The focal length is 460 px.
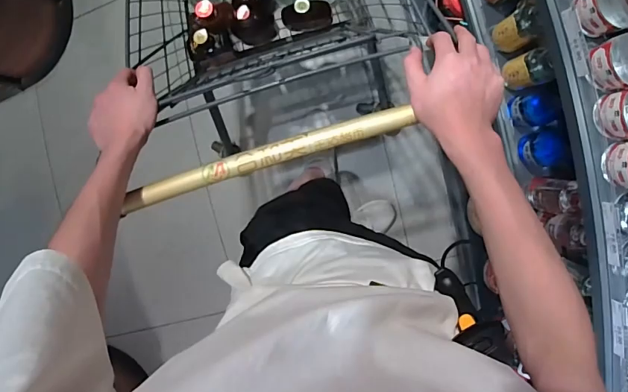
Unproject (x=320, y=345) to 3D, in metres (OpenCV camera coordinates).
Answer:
(0.004, 0.105, 0.312)

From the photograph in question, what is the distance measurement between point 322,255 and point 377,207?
87.8cm

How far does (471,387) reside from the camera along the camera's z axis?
0.310 metres

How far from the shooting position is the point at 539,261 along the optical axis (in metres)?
0.402

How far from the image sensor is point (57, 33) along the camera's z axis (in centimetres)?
136.3

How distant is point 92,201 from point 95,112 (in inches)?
7.42

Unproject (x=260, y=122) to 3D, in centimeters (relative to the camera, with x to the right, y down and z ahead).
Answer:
(-17.0, -23.2, 143.0)

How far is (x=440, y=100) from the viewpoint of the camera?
19.01 inches

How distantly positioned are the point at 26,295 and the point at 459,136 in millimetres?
425

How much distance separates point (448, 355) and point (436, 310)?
2.73 inches

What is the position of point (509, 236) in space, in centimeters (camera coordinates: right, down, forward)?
(19.3, 3.8, 42.5)

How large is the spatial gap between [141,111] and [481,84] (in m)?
0.413

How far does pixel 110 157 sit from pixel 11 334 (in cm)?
31.8

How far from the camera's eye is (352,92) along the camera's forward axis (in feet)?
4.623

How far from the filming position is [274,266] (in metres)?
0.536

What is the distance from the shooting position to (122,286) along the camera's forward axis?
1.490 metres

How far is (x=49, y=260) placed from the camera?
0.915 ft

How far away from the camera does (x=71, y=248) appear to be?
386 millimetres
